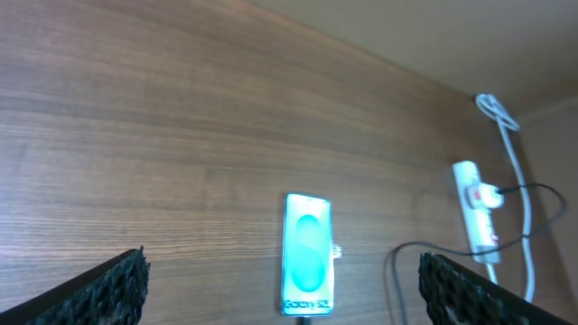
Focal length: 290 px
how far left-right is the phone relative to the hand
right 24mm
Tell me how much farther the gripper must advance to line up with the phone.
about 219mm
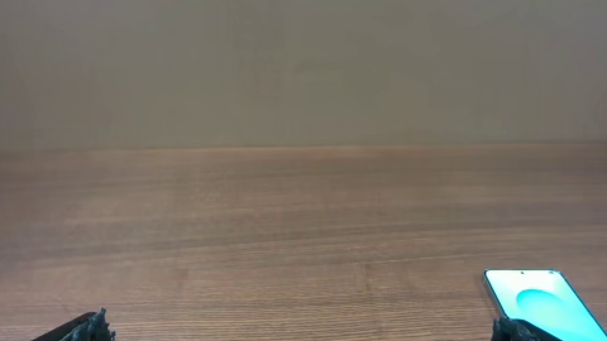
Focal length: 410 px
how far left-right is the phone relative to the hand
right 186mm
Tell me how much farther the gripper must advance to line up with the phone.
about 198mm
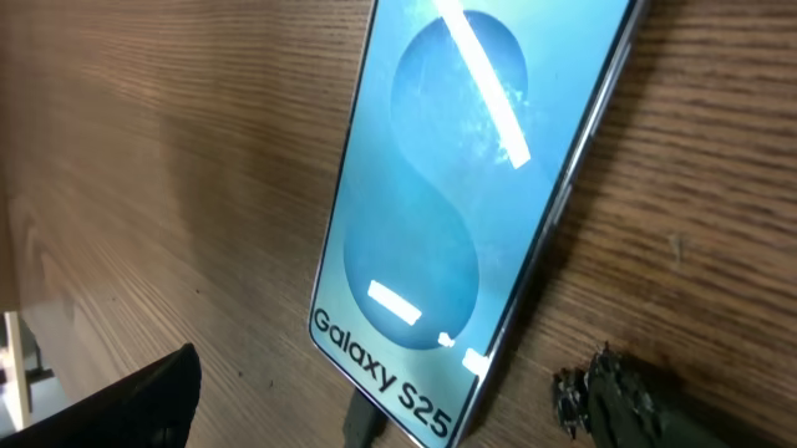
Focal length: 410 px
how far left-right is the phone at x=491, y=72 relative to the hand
right 23mm
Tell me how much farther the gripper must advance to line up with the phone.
about 28mm
